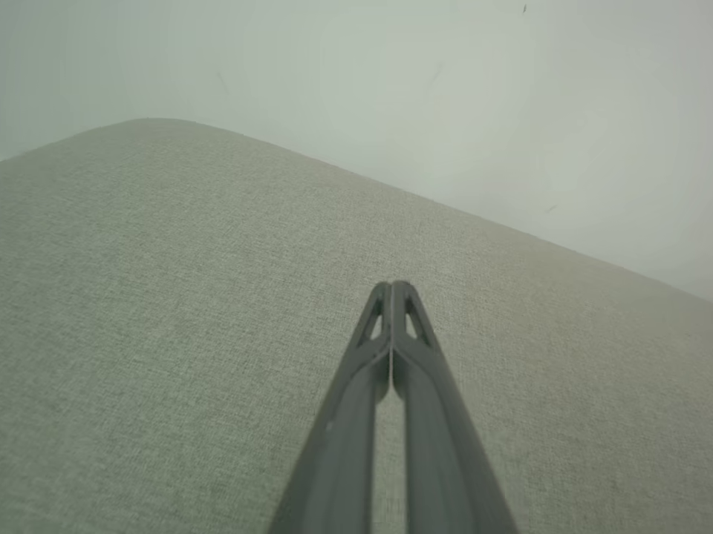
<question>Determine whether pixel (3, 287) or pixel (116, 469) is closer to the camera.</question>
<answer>pixel (116, 469)</answer>
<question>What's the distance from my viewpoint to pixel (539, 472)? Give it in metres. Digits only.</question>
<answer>0.182</answer>
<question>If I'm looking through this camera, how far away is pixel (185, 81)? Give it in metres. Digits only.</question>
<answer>0.593</answer>
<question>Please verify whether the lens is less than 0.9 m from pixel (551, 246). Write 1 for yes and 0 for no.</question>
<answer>1</answer>
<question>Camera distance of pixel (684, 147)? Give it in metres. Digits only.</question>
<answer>0.514</answer>
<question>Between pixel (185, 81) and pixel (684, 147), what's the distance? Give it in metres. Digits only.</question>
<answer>0.802</answer>
